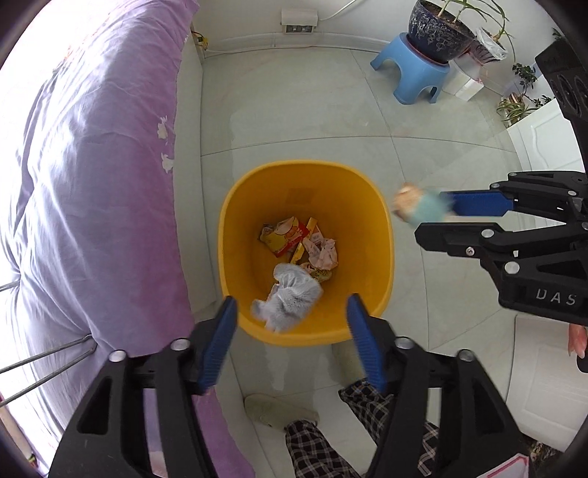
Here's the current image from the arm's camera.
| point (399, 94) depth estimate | 71 centimetres |
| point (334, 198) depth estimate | 36 centimetres |
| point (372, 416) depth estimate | 37 centimetres |
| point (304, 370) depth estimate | 59 centimetres |
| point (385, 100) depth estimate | 72 centimetres |
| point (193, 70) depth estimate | 55 centimetres |
